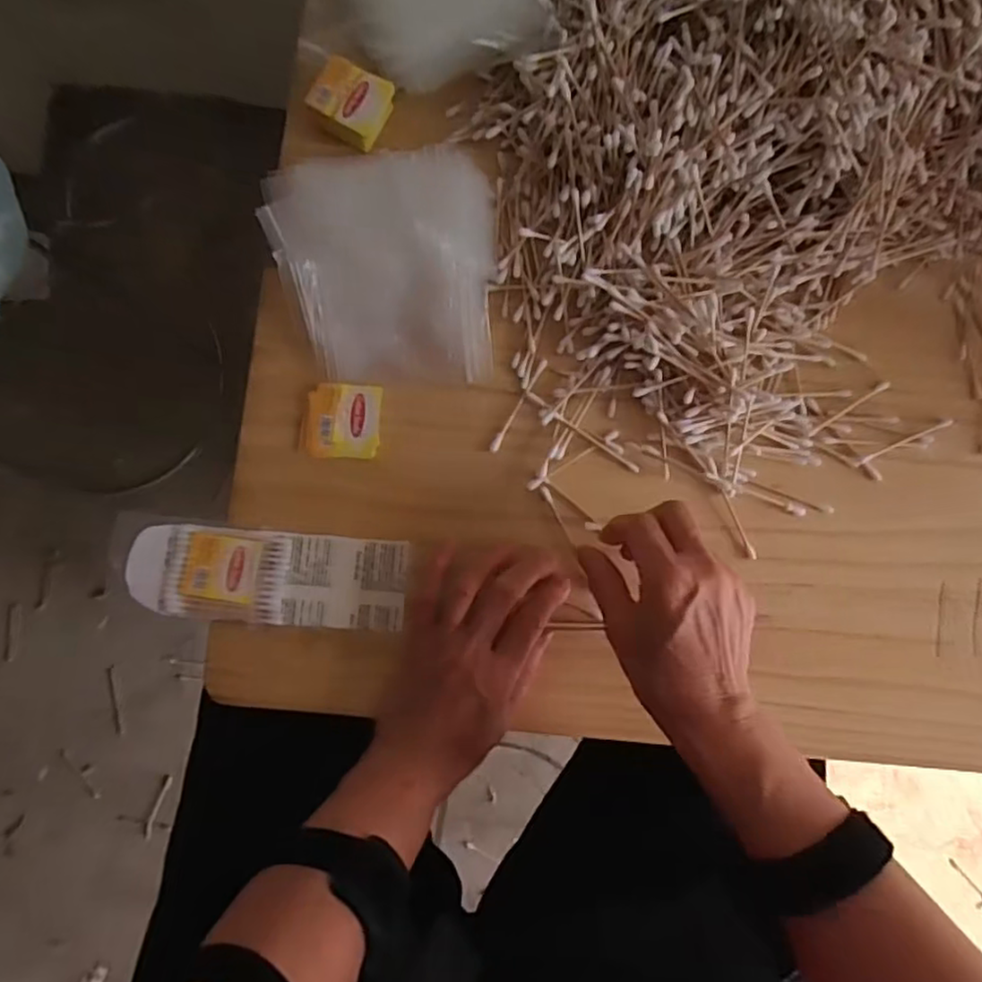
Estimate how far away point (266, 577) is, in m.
0.412
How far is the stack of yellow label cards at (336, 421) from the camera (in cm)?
43.6
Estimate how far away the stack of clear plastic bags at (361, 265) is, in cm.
42.9
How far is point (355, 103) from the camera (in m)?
0.443
